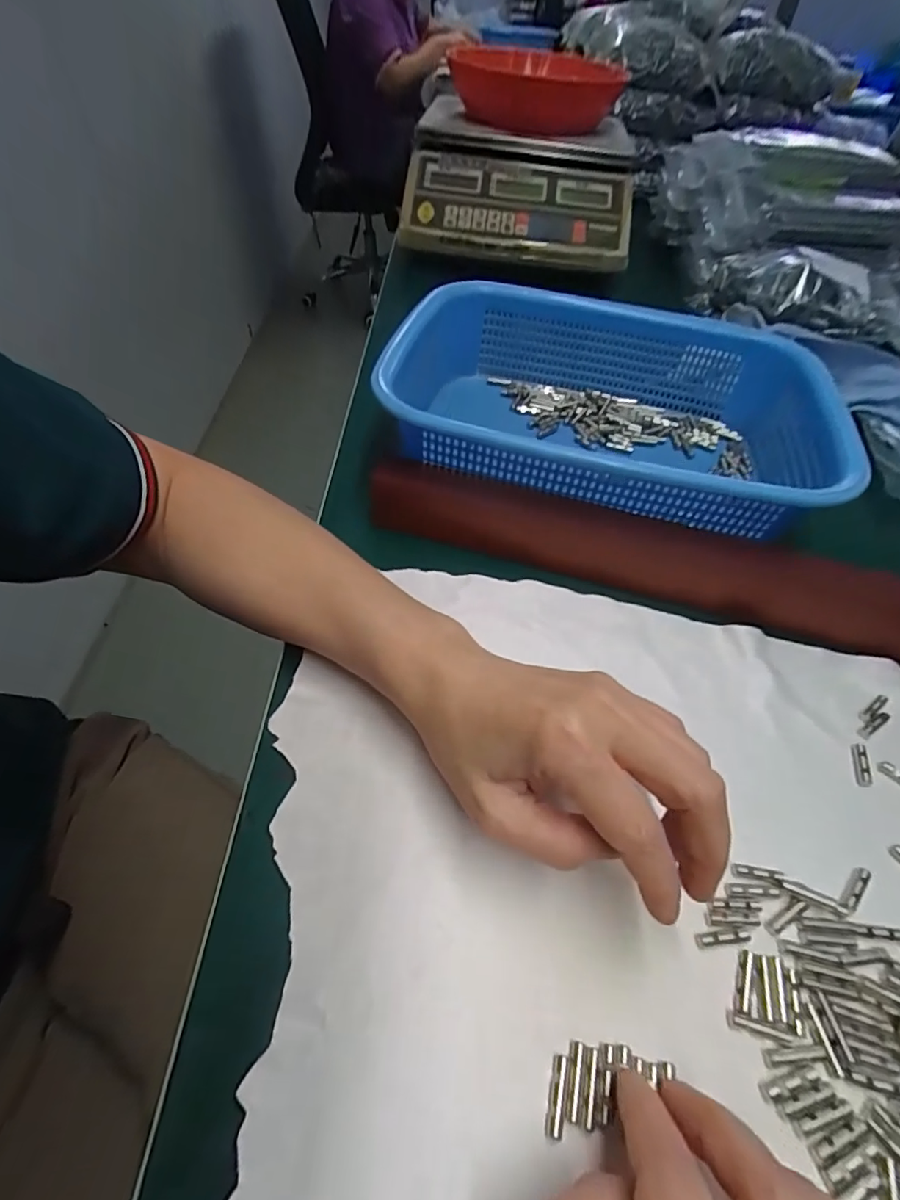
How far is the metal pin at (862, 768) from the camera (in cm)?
24.3
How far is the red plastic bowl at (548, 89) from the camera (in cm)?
60.1
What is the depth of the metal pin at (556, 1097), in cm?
16.5
